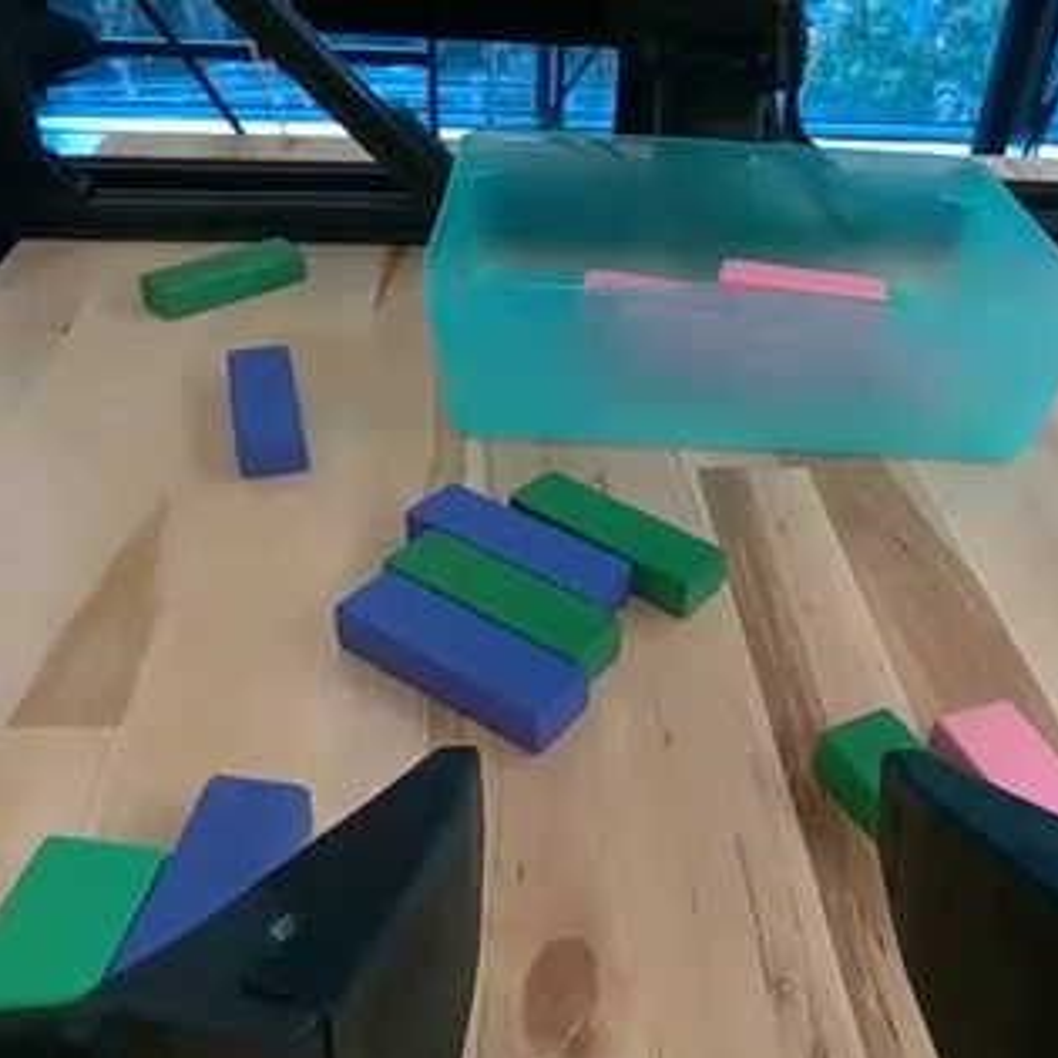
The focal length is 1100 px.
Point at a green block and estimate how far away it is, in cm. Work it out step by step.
Location: (676, 565)
Edge pixels: (518, 492), (714, 590)
Size in pixels = sqrt((714 - 518)**2 + (590 - 492)**2) = 219 px
True size ~ 7.6 cm
Distance = focal length * true size / size in pixels = 1100 * 7.6 / 219 = 38.2 cm
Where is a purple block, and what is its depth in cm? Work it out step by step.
Location: (485, 670)
Edge pixels: (439, 700), (482, 616)
Size in pixels = sqrt((482 - 439)**2 + (700 - 616)**2) = 94 px
True size ~ 2.7 cm
Distance = focal length * true size / size in pixels = 1100 * 2.7 / 94 = 31.6 cm
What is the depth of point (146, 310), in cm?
50.1
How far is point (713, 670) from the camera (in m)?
0.333
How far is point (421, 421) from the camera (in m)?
0.438
